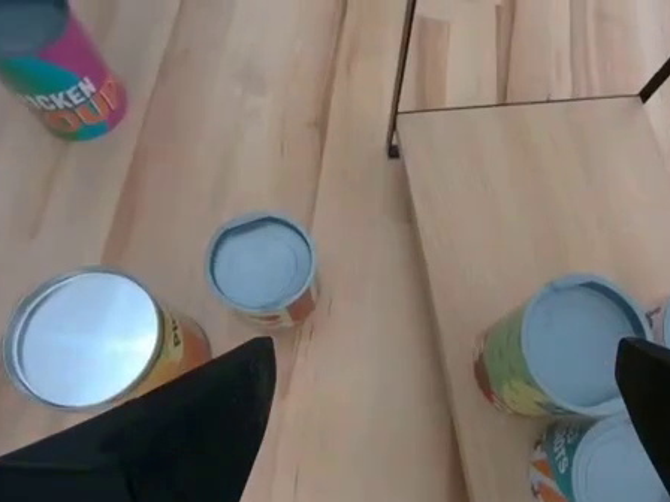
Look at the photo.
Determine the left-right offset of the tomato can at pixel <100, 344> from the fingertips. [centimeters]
Left: 15.4 centimeters

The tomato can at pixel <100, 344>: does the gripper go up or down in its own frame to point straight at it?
Down

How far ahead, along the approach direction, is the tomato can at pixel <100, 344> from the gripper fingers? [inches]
Roughly 4.1 inches

